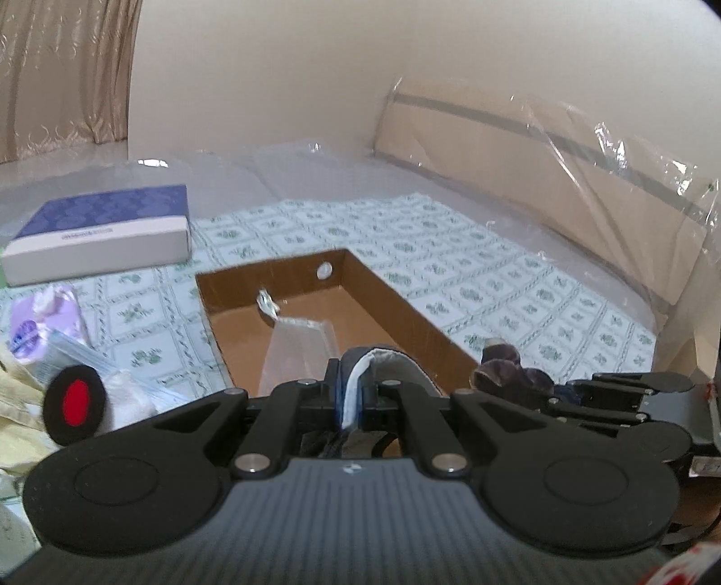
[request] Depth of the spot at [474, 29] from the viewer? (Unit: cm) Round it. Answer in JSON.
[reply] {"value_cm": 111}
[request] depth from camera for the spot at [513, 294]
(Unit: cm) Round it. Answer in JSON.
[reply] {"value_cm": 60}
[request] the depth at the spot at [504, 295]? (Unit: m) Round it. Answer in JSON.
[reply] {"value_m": 0.59}
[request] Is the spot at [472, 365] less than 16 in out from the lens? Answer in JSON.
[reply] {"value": true}
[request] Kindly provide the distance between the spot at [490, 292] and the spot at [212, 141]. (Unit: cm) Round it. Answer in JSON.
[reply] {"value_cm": 116}
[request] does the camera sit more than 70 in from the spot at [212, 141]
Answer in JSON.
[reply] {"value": false}
